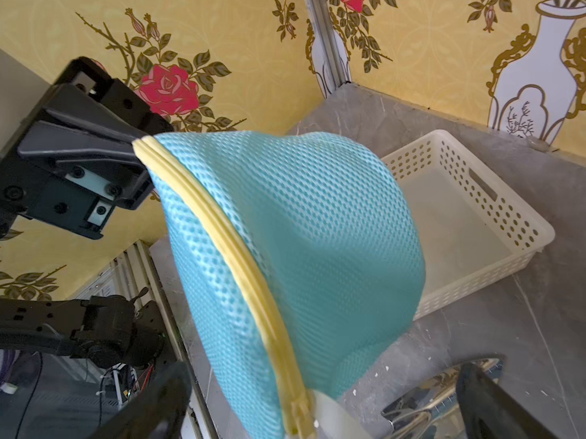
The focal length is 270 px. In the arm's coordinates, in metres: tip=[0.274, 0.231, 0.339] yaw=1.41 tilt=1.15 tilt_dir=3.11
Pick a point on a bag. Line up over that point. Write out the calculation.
Bag: pixel (301, 239)
Where the gripper would land: (394, 432)
Error right in the image ≈ -0.009 m
Error up in the image ≈ 0.054 m
Image right, in the arm's axes = (cos(yaw), sin(yaw)) = (cos(1.41), sin(1.41)) = (0.160, 0.987)
Image up, in the arm's axes = (-sin(yaw), cos(yaw)) = (-0.987, 0.160)
Move = error right × image right + error up × image up = -0.009 × (0.160, 0.987) + 0.054 × (-0.987, 0.160) = (-0.055, 0.000) m
Target = tip + move = (0.274, 0.231) + (-0.055, 0.000) = (0.219, 0.231) m
Distance to move = √((-0.055)² + 0.000²) = 0.055 m
Lined up before the move (within 0.02 m)? 0.055 ≥ 0.02, so no
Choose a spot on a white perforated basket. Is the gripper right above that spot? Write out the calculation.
White perforated basket: pixel (488, 214)
Where the gripper would land: (394, 432)
Error right in the image ≈ 0.195 m
Error up in the image ≈ 0.267 m
Image right, in the arm's axes = (cos(yaw), sin(yaw)) = (cos(1.41), sin(1.41)) = (0.160, 0.987)
Image up, in the arm's axes = (-sin(yaw), cos(yaw)) = (-0.987, 0.160)
Move = error right × image right + error up × image up = 0.195 × (0.160, 0.987) + 0.267 × (-0.987, 0.160) = (-0.232, 0.235) m
Target = tip + move = (0.274, 0.231) + (-0.232, 0.235) = (0.042, 0.466) m
Distance to move = √((-0.232)² + 0.235²) = 0.330 m
Lined up (within 0.02 m)? 0.330 ≥ 0.02, so no
